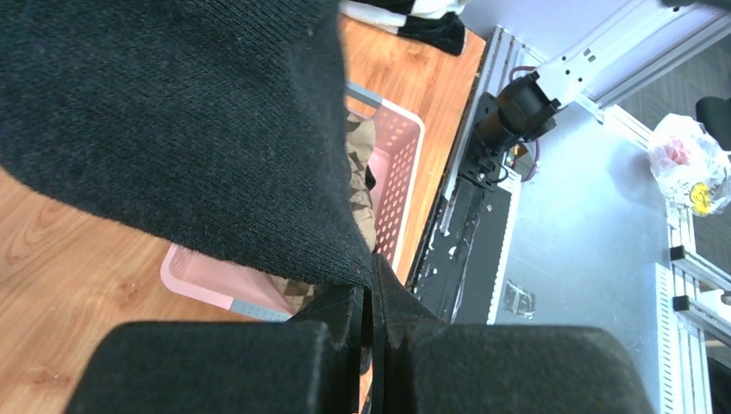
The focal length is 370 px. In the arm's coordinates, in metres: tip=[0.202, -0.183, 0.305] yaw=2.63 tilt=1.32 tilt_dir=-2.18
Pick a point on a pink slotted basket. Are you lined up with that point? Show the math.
Pink slotted basket: at (227, 285)
Spot straight below the gripper: (274, 331)
Error right in the image ~ -0.056 m
Error up in the image ~ 0.044 m
Image right, in the arm's axes = (cos(yaw), sin(yaw)) = (cos(2.63), sin(2.63)) = (-0.872, 0.490)
Image up, in the arm's axes = (-sin(yaw), cos(yaw)) = (-0.490, -0.872)
Move = error right * image right + error up * image up = -0.056 * (-0.872, 0.490) + 0.044 * (-0.490, -0.872) = (0.027, -0.066) m
Target = tip + move = (0.202, -0.183) + (0.027, -0.066) = (0.229, -0.249) m
Distance to move = sqrt(0.027**2 + (-0.066)**2) = 0.071 m
Lined up (within 0.02 m)? 0.071 >= 0.02, so no
